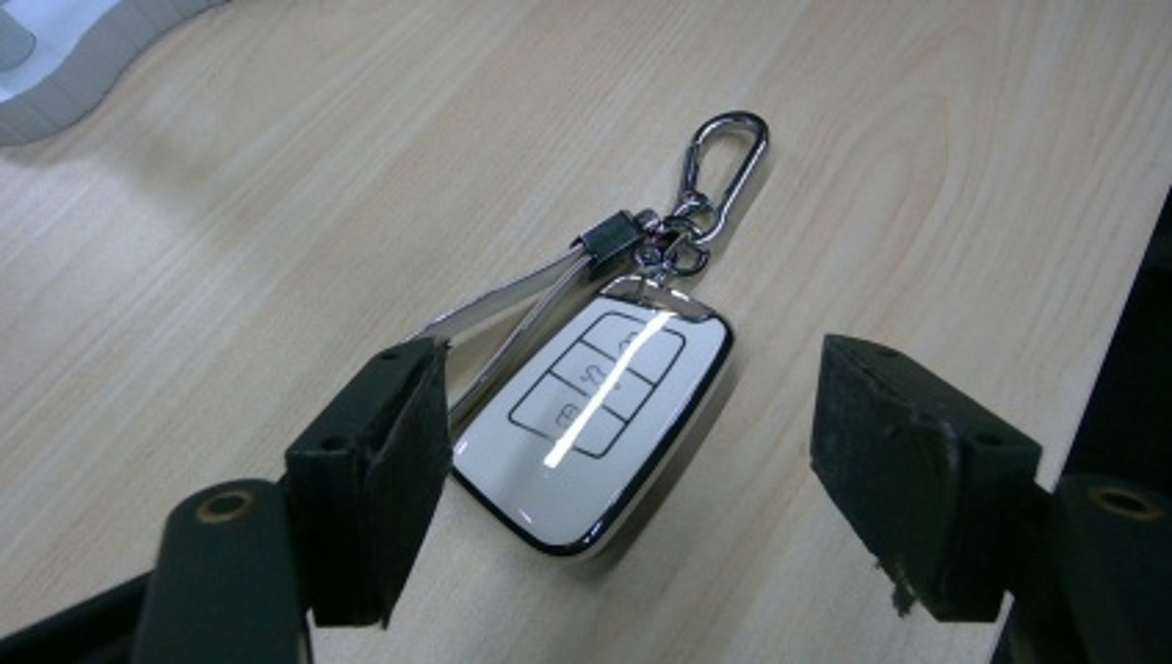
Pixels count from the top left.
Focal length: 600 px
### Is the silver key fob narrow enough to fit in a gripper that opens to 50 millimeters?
Yes.

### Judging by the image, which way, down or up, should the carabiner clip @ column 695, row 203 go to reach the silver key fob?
down

